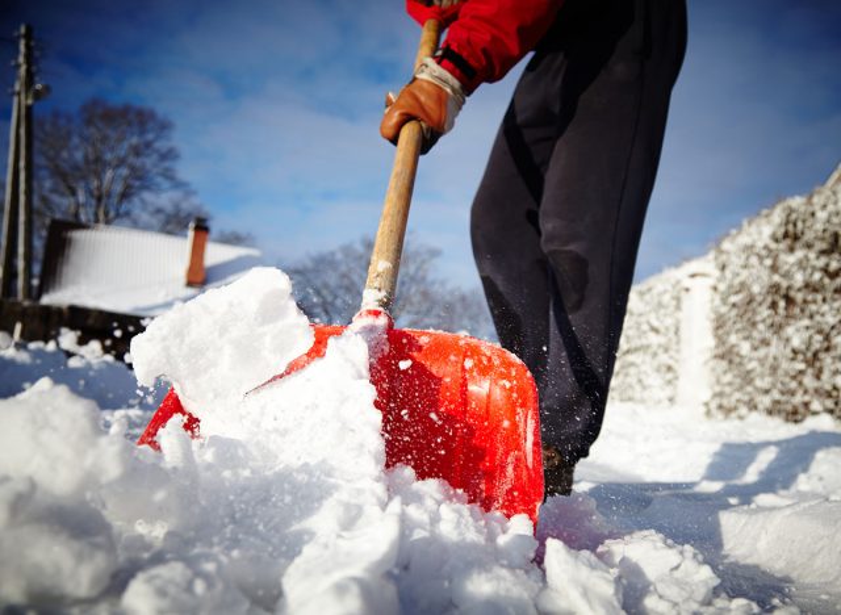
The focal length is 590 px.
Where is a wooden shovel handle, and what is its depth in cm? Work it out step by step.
Position in the image: (398, 199)
Endpoints: (375, 306), (432, 20)
Span in pixels = √((432 - 375)² + (306 - 20)²) = 292 px
Real span ≈ 58.7 cm
Distance from the camera = focal length × real span / span in pixels = 590 × 58.7 / 292 = 118.6 cm
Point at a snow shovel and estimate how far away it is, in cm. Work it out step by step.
Position in the image: (434, 375)
Endpoints: (426, 24), (493, 509)
Span in pixels = √((493 - 426)² + (509 - 24)²) = 490 px
Real span ≈ 85.0 cm
Distance from the camera = focal length × real span / span in pixels = 590 × 85.0 / 490 = 102.3 cm
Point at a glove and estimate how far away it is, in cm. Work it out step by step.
Position in the image: (425, 104)
Endpoints: (388, 139), (454, 76)
Span in pixels = √((454 - 388)² + (139 - 76)²) = 91 px
Real span ≈ 19.9 cm
Distance from the camera = focal length × real span / span in pixels = 590 × 19.9 / 91 = 129.0 cm
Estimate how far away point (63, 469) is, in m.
0.645
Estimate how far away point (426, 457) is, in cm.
100.1
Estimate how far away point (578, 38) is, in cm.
145.3
